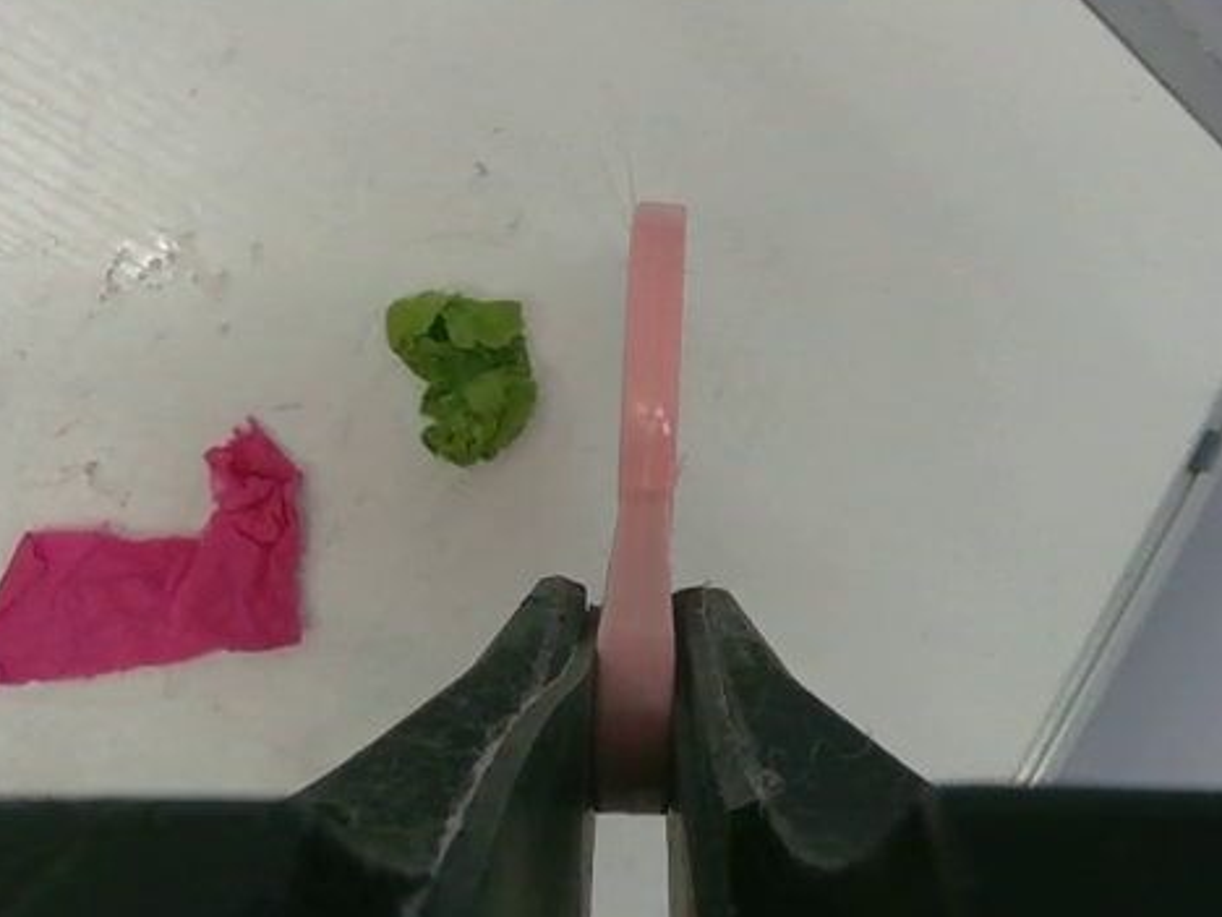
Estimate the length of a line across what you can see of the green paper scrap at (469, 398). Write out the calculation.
Real size ≈ 4.6 cm
Edge pixels: (448, 292), (482, 461)
Size in the image = √((482 − 448)² + (461 − 292)²) = 172 px
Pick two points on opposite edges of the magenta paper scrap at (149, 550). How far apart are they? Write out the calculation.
Real size ≈ 7.1 cm
Edge pixels: (3, 573), (300, 528)
Size in the image = √((300 − 3)² + (573 − 528)²) = 300 px
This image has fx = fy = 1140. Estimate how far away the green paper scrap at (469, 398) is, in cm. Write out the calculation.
Depth = focal length × real size ÷ size in the image = 1140 × 4.6 ÷ 172 = 30.5 cm
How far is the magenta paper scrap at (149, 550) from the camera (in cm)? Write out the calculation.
Depth = focal length × real size ÷ size in the image = 1140 × 7.1 ÷ 300 = 27.0 cm
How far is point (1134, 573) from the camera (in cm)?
43.4
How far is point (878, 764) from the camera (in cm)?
8.1
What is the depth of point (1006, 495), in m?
0.394
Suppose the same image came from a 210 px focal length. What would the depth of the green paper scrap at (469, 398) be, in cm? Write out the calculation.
Depth = focal length × real size ÷ size in the image = 210 × 4.6 ÷ 172 = 5.6 cm
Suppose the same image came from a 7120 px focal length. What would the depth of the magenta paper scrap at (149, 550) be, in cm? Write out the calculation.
Depth = focal length × real size ÷ size in the image = 7120 × 7.1 ÷ 300 = 168.5 cm
